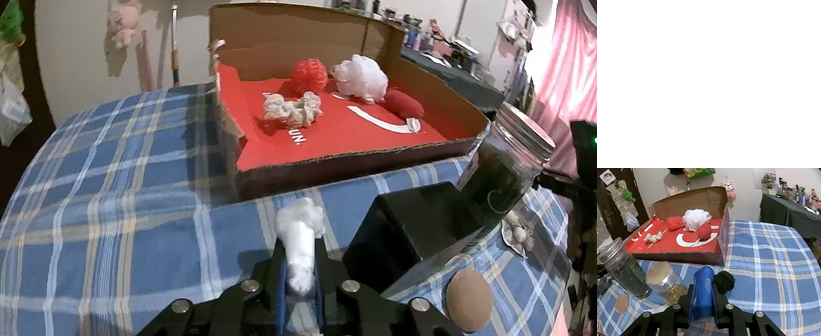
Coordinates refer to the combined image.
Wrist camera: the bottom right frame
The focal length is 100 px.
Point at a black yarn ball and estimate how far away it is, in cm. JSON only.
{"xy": [724, 282], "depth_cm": 14.3}
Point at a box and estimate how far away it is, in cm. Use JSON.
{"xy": [678, 257], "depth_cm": 21.0}
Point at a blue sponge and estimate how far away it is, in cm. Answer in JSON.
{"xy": [703, 288], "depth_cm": 10.6}
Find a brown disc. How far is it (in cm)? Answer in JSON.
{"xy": [622, 303], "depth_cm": 16.7}
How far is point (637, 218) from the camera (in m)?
1.32
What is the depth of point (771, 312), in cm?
10.9
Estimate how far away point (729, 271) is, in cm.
18.9
